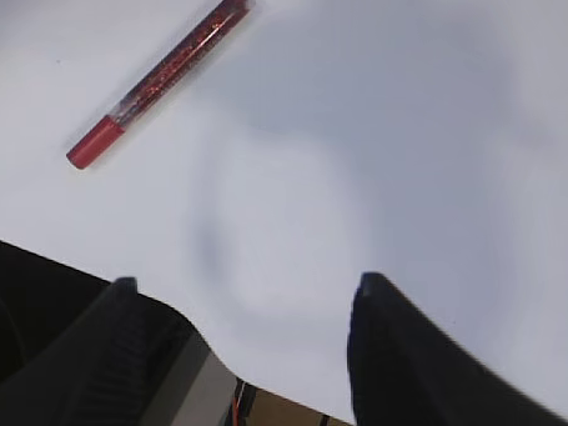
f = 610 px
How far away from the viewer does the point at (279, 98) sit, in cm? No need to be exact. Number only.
33
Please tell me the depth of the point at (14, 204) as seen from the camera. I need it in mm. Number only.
341
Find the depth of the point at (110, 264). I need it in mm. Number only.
344
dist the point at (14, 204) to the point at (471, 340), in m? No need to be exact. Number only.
0.26
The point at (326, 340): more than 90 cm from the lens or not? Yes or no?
no
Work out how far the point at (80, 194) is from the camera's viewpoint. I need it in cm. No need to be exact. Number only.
34
